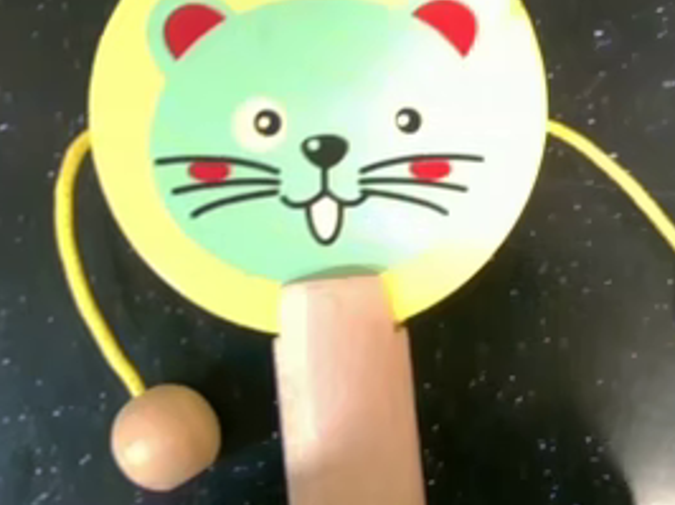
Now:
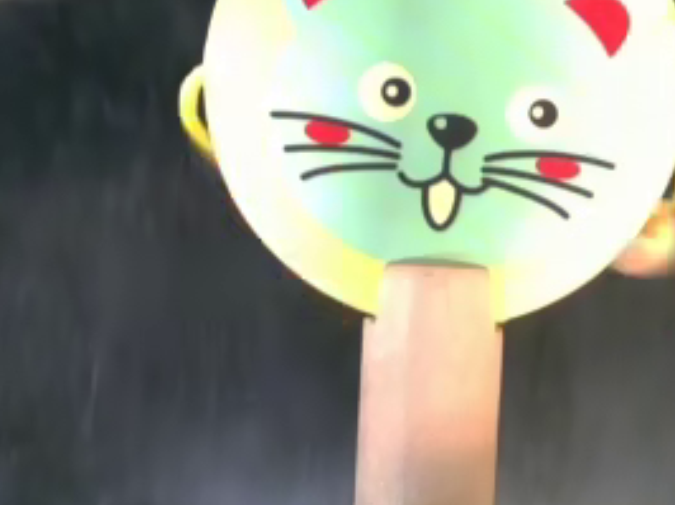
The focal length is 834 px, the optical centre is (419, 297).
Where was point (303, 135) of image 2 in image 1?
moved
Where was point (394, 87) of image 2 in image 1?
moved
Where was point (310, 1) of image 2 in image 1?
moved
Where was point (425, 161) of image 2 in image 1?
moved
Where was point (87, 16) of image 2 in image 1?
out of view
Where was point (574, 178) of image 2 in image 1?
moved
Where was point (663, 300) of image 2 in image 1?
out of view
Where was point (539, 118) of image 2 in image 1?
moved
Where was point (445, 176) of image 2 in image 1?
moved
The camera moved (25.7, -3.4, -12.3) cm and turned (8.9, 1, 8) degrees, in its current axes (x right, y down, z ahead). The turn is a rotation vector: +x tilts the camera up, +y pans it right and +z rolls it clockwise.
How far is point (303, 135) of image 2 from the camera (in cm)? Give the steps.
Match in image 1: it moved, so can't triangulate
Estimated depth ≈ 8.9 cm
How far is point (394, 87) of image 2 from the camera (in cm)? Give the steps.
Match in image 1: it moved, so can't triangulate
Estimated depth ≈ 8.8 cm
